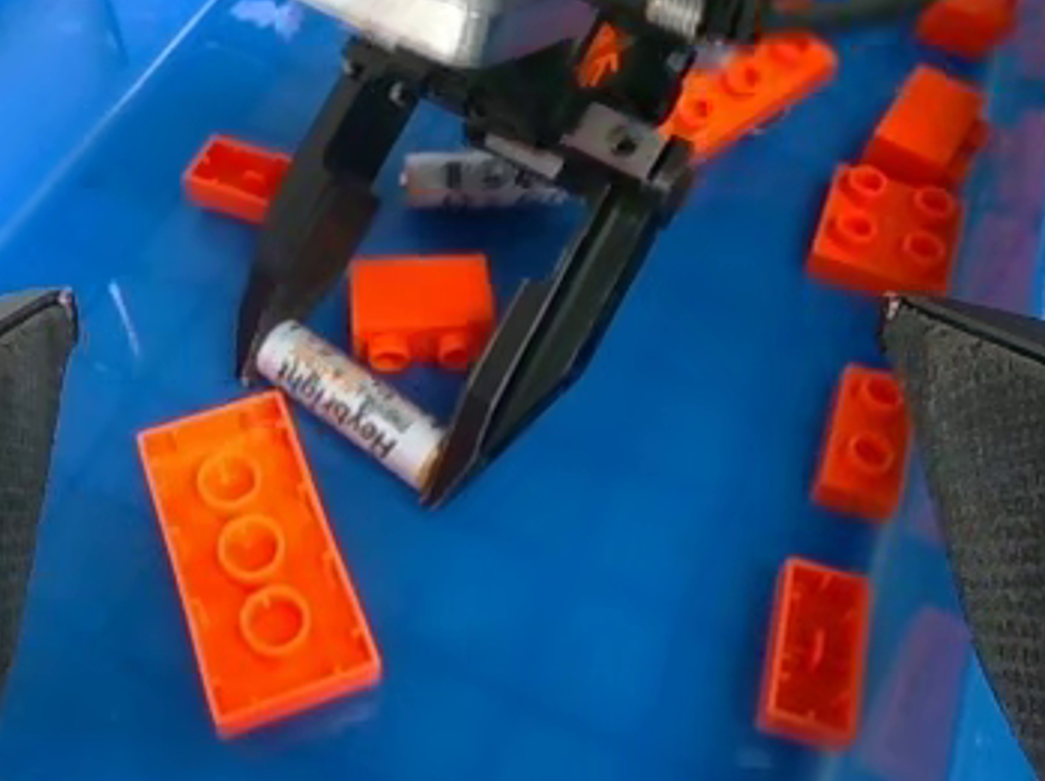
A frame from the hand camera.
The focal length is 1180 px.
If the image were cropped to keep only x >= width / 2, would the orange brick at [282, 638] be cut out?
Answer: Yes
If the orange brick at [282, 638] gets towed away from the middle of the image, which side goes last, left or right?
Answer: Right
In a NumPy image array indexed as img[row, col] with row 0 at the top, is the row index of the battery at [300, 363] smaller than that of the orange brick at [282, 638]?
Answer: Yes
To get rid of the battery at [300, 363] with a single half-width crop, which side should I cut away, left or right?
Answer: Left
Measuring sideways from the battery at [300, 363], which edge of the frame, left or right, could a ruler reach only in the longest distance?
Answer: Right
